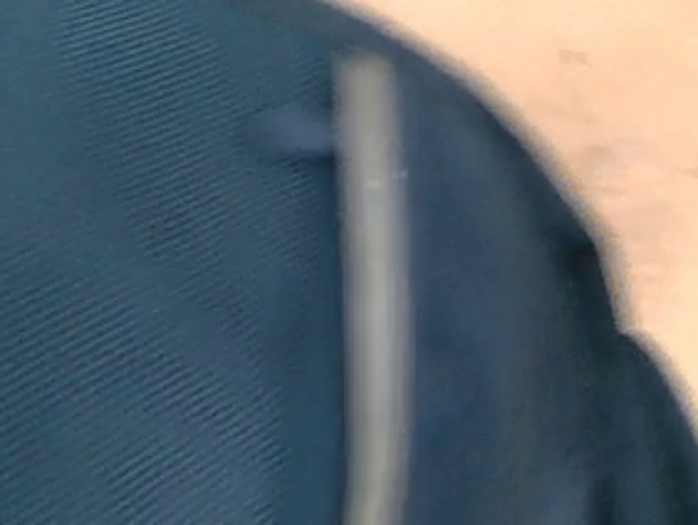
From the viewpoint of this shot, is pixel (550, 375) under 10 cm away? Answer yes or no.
no
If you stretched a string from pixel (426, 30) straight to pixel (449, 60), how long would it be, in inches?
roughly 0.7 in
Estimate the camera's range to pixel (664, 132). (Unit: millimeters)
Approximately 478 mm.
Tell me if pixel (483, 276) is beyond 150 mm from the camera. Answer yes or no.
yes
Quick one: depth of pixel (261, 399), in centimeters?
Its depth is about 22.9 cm.
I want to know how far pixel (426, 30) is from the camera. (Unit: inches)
It's about 17.9 in away.
